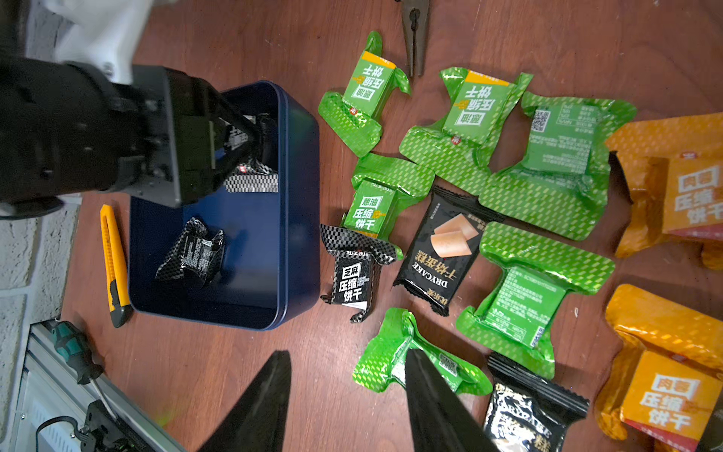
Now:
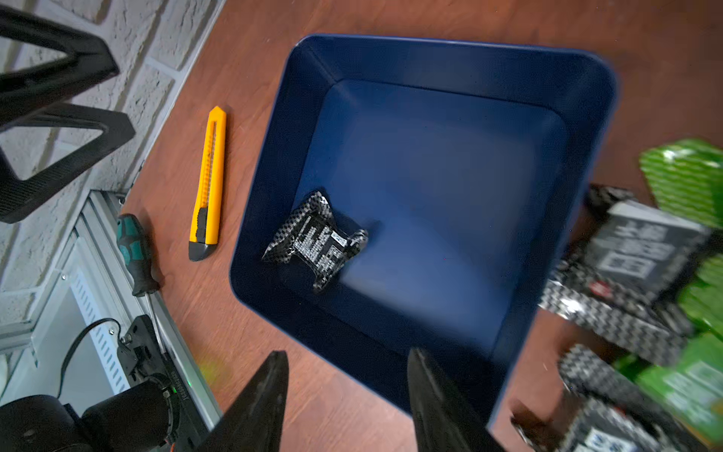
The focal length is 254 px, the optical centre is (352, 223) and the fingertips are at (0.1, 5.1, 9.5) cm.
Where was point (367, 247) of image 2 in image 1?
[238, 243]
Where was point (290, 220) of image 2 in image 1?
[173, 244]
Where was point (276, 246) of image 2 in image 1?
[166, 265]
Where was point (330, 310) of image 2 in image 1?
[210, 296]
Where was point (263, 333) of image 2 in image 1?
[182, 350]
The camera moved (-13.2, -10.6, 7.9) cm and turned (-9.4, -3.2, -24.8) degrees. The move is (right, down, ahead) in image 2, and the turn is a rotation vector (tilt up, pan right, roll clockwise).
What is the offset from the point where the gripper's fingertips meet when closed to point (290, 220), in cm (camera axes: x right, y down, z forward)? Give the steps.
In image 1: (173, 244)
Lens distortion: small
With the camera's turn undone = (173, 244) rotated by (9.4, 3.2, 24.8) degrees = (205, 130)
Disparity in y = 130 − 220 = -90 px
Pixels from centre = 130 − 223 = -93 px
Depth = (focal length × move down − pixels from centre × move ahead) ÷ disparity = (254 × (-10.6) − (-93) × 7.9) ÷ (-90) = (-2692.4 − (-734.7)) ÷ (-90) = -1957.7 ÷ (-90) = 21.8 cm
Right of the camera = (x − centre x) × depth ÷ focal length = (290 − 352) × 21.8 ÷ 254 = -5.3 cm
Down from the camera = (y − centre y) × depth ÷ focal length = (220 − 223) × 21.8 ÷ 254 = -0.3 cm
Offset = (right, down, depth) − fingertips = (-5.3, -0.3, 21.8) − (0.1, 5.1, 9.5) = (-5.4, -5.4, 12.3) cm
Would the fingertips close on that exact spot? no
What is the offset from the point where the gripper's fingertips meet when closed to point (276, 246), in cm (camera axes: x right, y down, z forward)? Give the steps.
In image 1: (166, 265)
Lens distortion: small
With the camera's turn undone = (166, 265) rotated by (9.4, 3.2, 24.8) degrees = (193, 147)
Disparity in y = 147 − 246 = -99 px
Pixels from centre = 147 − 223 = -76 px
Depth = (focal length × move down − pixels from centre × move ahead) ÷ disparity = (254 × (-10.6) − (-76) × 7.9) ÷ (-99) = (-2692.4 − (-600.4)) ÷ (-99) = -2092 ÷ (-99) = 21.1 cm
Right of the camera = (x − centre x) × depth ÷ focal length = (276 − 352) × 21.1 ÷ 254 = -6.3 cm
Down from the camera = (y − centre y) × depth ÷ focal length = (246 − 223) × 21.1 ÷ 254 = 1.9 cm
Offset = (right, down, depth) − fingertips = (-6.3, 1.9, 21.1) − (0.1, 5.1, 9.5) = (-6.4, -3.2, 11.6) cm
Would the fingertips close on that exact spot? no
